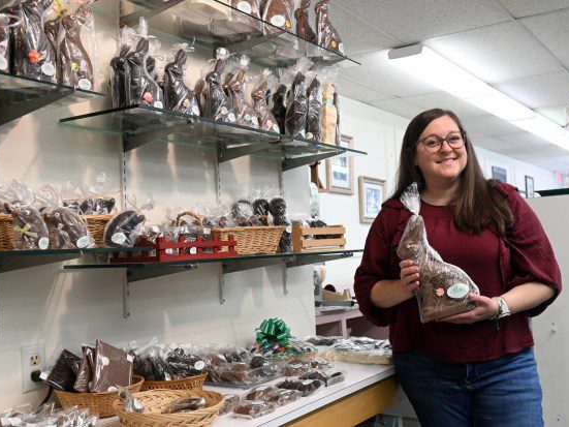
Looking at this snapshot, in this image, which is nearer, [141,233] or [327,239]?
[141,233]

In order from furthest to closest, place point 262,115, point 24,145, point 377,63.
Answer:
point 377,63 → point 262,115 → point 24,145

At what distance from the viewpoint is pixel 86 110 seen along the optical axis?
1943mm

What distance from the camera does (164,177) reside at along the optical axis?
7.16 ft

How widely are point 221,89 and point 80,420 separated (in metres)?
1.16

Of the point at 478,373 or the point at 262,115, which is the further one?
the point at 262,115

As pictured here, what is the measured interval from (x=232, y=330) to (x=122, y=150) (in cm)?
86

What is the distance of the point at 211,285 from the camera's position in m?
2.33

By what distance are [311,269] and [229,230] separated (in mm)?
930

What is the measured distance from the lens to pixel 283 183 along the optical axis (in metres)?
2.76

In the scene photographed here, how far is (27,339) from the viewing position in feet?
5.65

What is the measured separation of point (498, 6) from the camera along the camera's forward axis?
137 inches

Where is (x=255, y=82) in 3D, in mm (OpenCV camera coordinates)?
(-117, -531, 2421)

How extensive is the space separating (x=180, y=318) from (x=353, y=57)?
274cm

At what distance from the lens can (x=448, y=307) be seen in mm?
1751

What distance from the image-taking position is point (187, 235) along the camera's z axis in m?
1.94

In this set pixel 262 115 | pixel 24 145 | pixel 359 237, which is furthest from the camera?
pixel 359 237

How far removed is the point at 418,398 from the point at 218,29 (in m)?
1.54

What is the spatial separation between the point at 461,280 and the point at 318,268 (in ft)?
8.82

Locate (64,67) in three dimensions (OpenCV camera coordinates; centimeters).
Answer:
(-60, -40, 164)

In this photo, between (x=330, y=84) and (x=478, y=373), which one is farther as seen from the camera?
(x=330, y=84)

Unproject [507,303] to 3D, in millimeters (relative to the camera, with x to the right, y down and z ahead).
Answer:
(669, 269, 1786)

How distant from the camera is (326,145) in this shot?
2.50m
